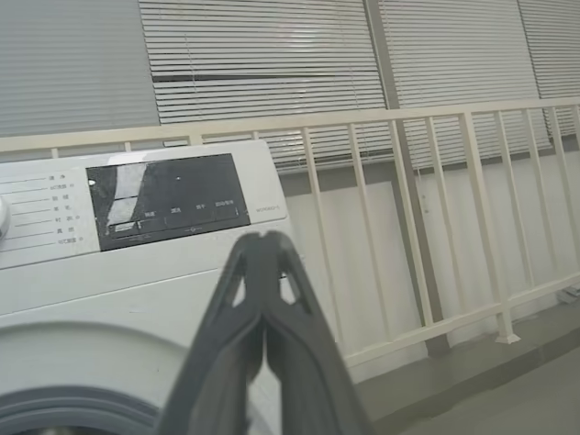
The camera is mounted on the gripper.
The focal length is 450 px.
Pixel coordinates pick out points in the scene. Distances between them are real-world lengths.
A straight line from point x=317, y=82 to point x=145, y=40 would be 51.8 centimeters long.
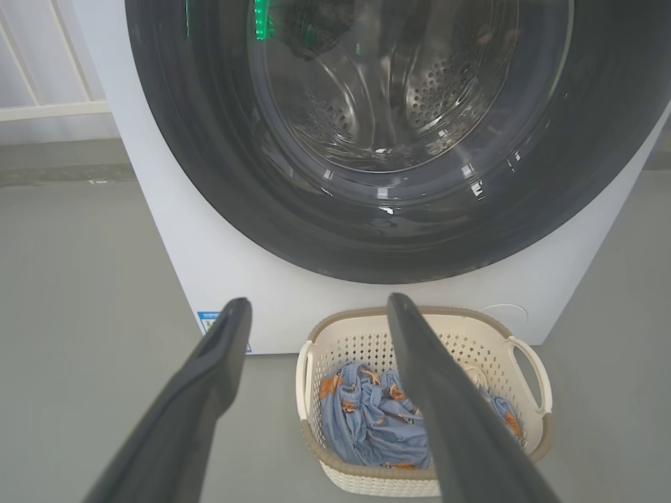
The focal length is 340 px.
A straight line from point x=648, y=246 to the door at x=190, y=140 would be 102.8 centimeters long.
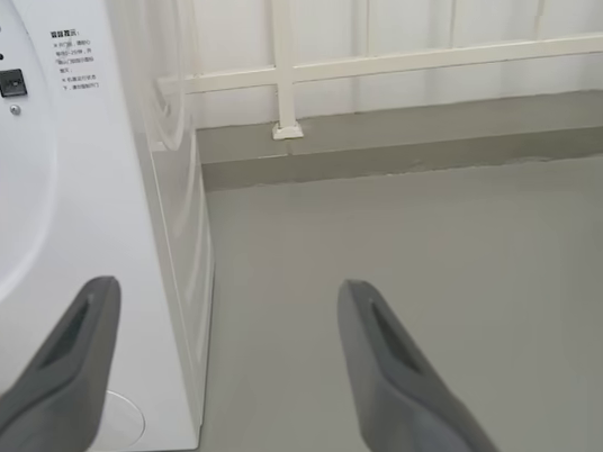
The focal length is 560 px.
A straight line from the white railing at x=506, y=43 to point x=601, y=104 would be 29.6 centimeters long.
